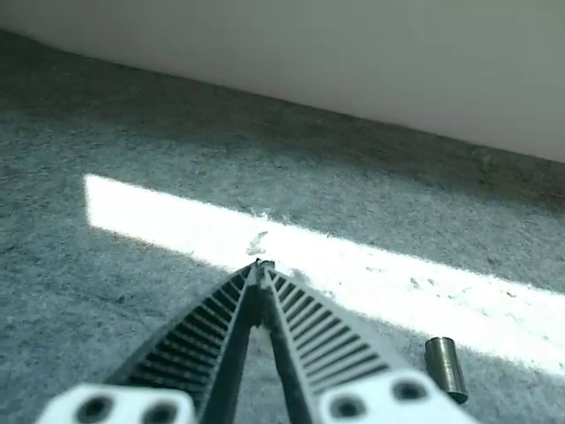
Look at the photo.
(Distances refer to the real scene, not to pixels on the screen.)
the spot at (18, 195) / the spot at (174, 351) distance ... 27.9 cm
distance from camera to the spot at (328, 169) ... 37.5 cm
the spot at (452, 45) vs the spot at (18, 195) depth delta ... 8.1 cm
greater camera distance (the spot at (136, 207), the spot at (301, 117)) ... The spot at (301, 117)
